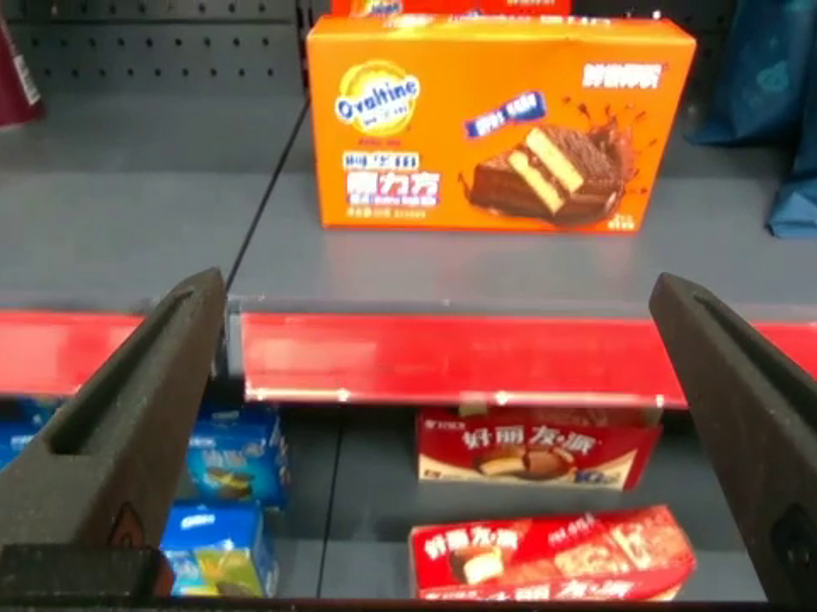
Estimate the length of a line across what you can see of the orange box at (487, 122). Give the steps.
True span ≈ 18.0 cm
Edge pixels: (314, 119), (669, 126)
Span in pixels = √((669 - 314)² + (126 - 119)²) = 355 px
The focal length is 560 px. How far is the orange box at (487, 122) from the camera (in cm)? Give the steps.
Depth = focal length · true span / span in pixels = 560 · 18.0 / 355 = 28.4 cm
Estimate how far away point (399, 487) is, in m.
0.67
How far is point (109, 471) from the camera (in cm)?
7.2
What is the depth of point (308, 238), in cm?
30.9
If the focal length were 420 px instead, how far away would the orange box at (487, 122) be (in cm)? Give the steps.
Depth = focal length · true span / span in pixels = 420 · 18.0 / 355 = 21.3 cm
